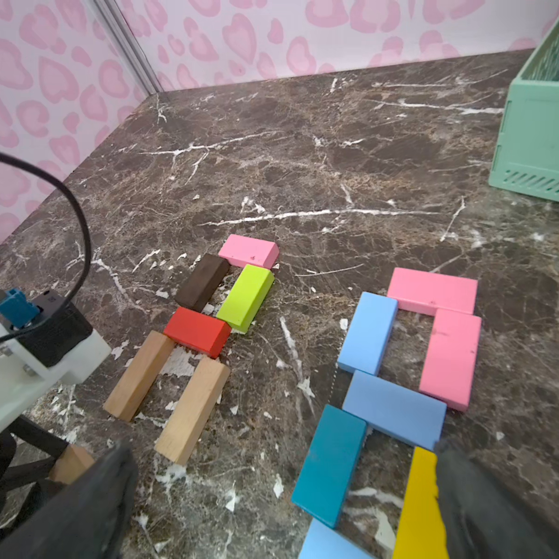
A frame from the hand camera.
I need the approach-axis distance from the fingertips to the teal block at [330, 465].
Approximately 6.7cm

I need the approach-axis distance from the fingertips to the brown block at [202, 282].
Approximately 22.6cm

I need the approach-axis distance from the fingertips to the pink block at [248, 250].
Approximately 24.4cm

I need the approach-axis distance from the fingertips to the yellow block at [420, 503].
Approximately 4.3cm

I need the approach-axis distance from the fingertips to the green block at [247, 298].
Approximately 19.5cm

I need the approach-axis distance from the fingertips to the red block at [197, 331].
Approximately 17.8cm

In the wrist-mounted camera's picture, how far above or below the tool's aim does the teal block at [330, 465] appear?
Down by 9.9cm

aim check on the green block at [247, 298], tolerance 3.2cm
Reply YES or NO.
NO

